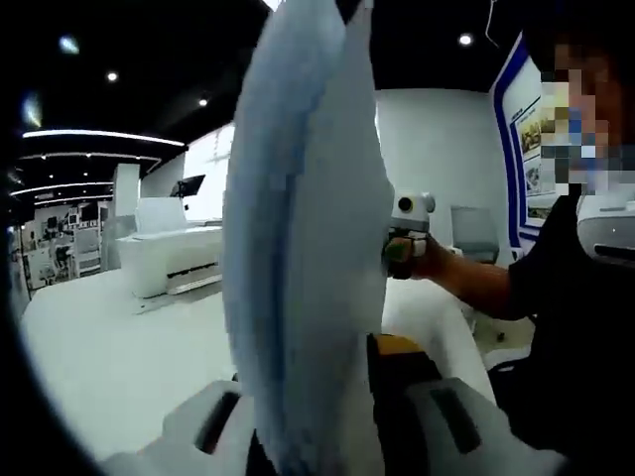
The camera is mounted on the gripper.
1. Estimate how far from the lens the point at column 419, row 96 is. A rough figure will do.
About 203 centimetres
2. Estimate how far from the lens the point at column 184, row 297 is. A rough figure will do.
About 39 centimetres
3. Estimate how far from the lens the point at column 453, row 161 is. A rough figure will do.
About 200 centimetres
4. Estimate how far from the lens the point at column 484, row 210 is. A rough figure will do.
About 143 centimetres
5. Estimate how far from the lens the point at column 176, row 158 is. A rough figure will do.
About 374 centimetres
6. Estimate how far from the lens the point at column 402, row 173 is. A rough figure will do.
About 224 centimetres
